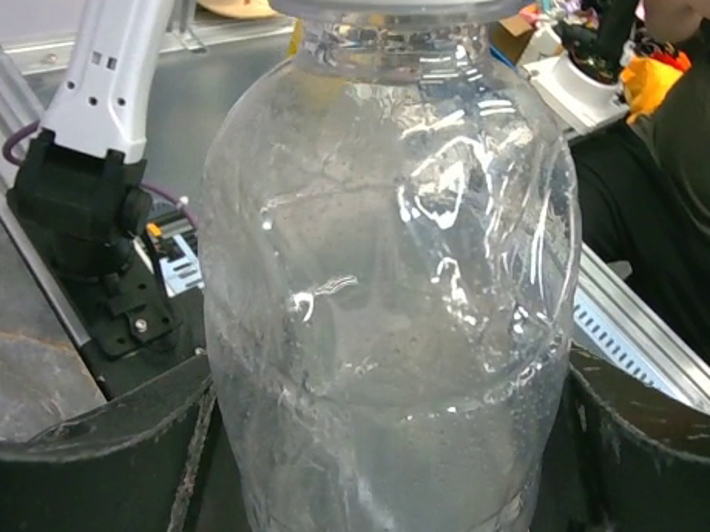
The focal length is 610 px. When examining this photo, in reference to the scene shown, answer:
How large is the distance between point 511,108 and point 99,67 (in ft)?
1.318

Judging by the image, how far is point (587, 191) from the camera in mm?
928

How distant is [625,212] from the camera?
94.8 centimetres

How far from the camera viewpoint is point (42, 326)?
0.521m

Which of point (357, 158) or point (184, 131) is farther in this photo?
point (184, 131)

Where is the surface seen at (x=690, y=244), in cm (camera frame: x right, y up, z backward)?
(55.4, 3.5, -95.2)

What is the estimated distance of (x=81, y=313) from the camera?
20.76 inches

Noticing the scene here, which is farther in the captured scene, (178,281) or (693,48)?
(693,48)

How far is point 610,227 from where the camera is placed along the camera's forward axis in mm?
941

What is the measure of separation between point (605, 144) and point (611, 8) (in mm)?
223

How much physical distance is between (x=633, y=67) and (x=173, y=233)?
191.7 cm

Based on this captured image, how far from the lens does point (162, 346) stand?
116 mm

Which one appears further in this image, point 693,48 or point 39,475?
point 693,48

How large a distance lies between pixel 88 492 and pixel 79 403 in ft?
0.043

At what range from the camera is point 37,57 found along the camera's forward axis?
0.696 metres

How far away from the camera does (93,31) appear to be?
0.415 meters

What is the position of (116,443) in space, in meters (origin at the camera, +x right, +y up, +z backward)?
(-0.038, -0.028, -0.101)

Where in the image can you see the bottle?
[389, 319]
